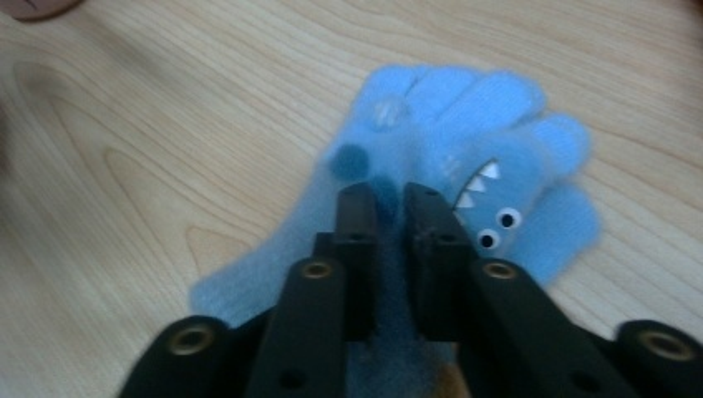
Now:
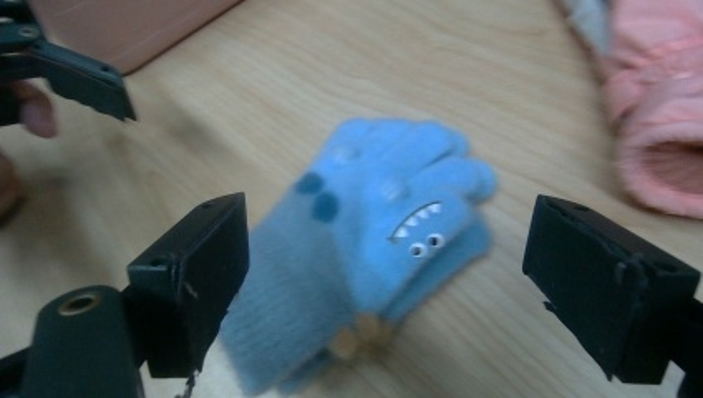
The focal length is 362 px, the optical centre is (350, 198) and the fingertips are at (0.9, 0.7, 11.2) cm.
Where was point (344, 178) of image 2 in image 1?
[393, 146]
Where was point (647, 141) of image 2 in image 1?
out of view
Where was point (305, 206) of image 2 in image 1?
[344, 189]
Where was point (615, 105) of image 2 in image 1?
out of view
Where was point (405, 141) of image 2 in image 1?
[471, 97]
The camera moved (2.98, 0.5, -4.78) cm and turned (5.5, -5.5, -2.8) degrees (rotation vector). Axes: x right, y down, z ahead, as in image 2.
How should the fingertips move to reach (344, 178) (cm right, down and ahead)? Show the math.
In image 1: (393, 146)
Lens distortion: small
With the camera's turn undone = (393, 146) rotated by (-5.5, 5.5, 2.8) degrees = (430, 184)
Parallax in x = 430 - 344 = 86 px
Pixels from centre = 430 - 350 = 80 px
Depth = (focal length * move right - pixels from centre * move ahead) / parallax = (362 * 2.98 - 80 * (-4.78)) / 86 = (1078.76 - (-382.4)) / 86 = 1461.16 / 86 = 17.0 cm
Right of the camera = (x - centre x) * depth / focal length = (344 - 350) * 17.0 / 362 = -0.3 cm
Down from the camera = (y - centre y) * depth / focal length = (178 - 198) * 17.0 / 362 = -0.9 cm
Offset = (right, down, depth) - fingertips = (-0.3, -0.9, 17.0) - (0.9, 0.7, 11.2) = (-1.2, -1.6, 5.8) cm
Would the fingertips close on that exact spot? no
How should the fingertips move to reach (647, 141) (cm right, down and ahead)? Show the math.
In image 1: out of view, so can't triangulate
Depth: about 12.5 cm
Right of the camera = (x - centre x) * depth / focal length = (647 - 350) * 12.5 / 362 = 10.3 cm
Down from the camera = (y - centre y) * depth / focal length = (141 - 198) * 12.5 / 362 = -2.0 cm
Offset = (right, down, depth) - fingertips = (10.3, -2.0, 12.5) - (0.9, 0.7, 11.2) = (9.4, -2.7, 1.3) cm
Would the fingertips close on that exact spot? no
